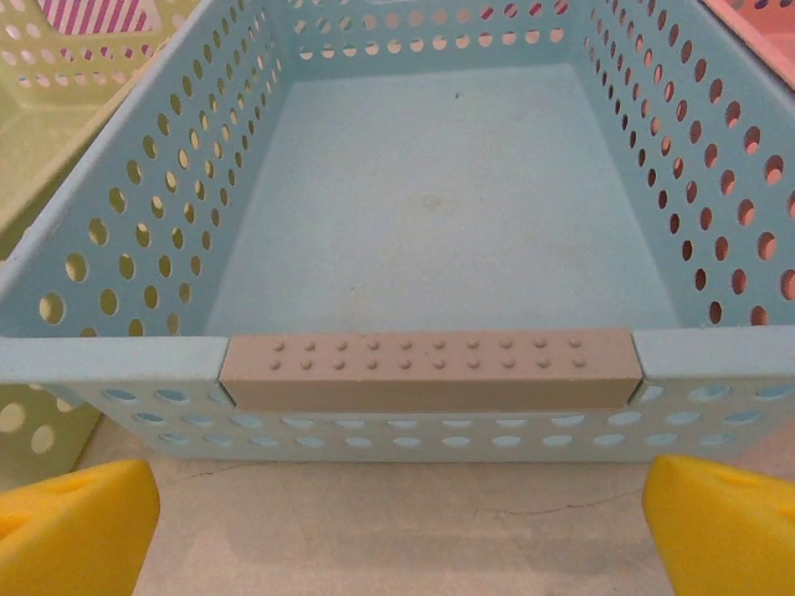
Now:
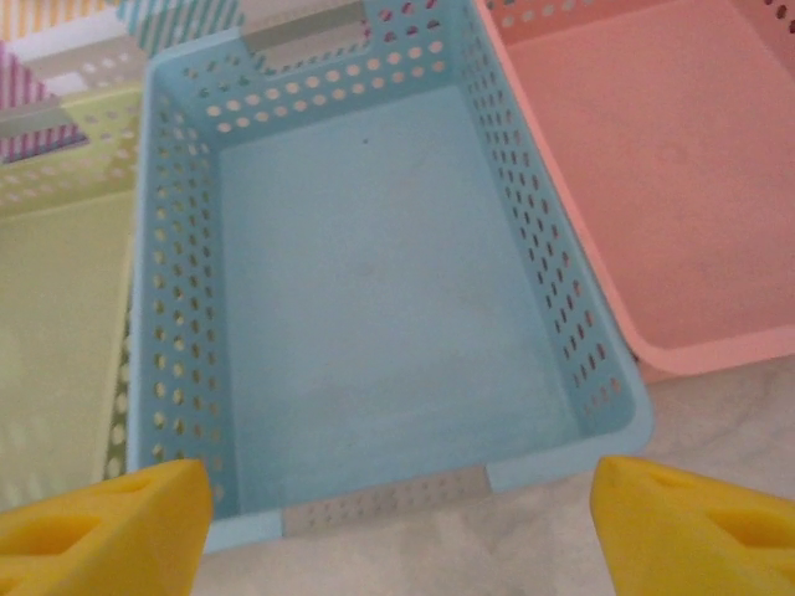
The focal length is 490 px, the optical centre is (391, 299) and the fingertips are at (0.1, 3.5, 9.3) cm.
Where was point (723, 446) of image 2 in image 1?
out of view
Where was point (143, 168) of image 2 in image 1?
[193, 21]
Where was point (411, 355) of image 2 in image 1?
[471, 300]
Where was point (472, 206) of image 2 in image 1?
[580, 170]
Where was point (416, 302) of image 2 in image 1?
[490, 245]
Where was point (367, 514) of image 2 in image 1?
[383, 372]
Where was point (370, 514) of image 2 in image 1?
[390, 374]
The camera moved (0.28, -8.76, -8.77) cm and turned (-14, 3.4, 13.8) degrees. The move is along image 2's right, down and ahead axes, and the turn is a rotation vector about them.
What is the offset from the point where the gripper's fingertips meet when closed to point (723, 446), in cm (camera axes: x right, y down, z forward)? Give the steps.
Same point in image 1: out of view, so can't triangulate
Estimated depth ≈ 24.1 cm
Right of the camera ≈ 16.5 cm
Down from the camera ≈ 7.3 cm
Offset = (right, down, depth) - fingertips = (16.5, 7.3, 24.1) - (0.1, 3.5, 9.3) = (16.4, 3.8, 14.8) cm
Would the fingertips close on that exact spot? no
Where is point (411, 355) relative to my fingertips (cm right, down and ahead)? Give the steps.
Same point in image 1: (471, 300)
Lens distortion: small
Corrected for the turn = (471, 300) rotated by (14, -3.4, -13.8) degrees = (427, 163)
Disparity in y = 163 - 355 = -192 px
Pixels from centre = 163 - 299 = -136 px
Depth = (focal length · move down - pixels from centre · move ahead) / disparity = (490 · (-8.76) - (-136) · (-8.77)) / (-192) = (-4292.4 - 1192.72) / (-192) = -5485.12 / (-192) = 28.6 cm
Right of the camera = (x - centre x) · depth / focal length = (411 - 391) · 28.6 / 490 = 1.2 cm
Down from the camera = (y - centre y) · depth / focal length = (355 - 299) · 28.6 / 490 = 3.3 cm
Offset = (right, down, depth) - fingertips = (1.2, 3.3, 28.6) - (0.1, 3.5, 9.3) = (1.1, -0.2, 19.3) cm
Would the fingertips close on that exact spot? no
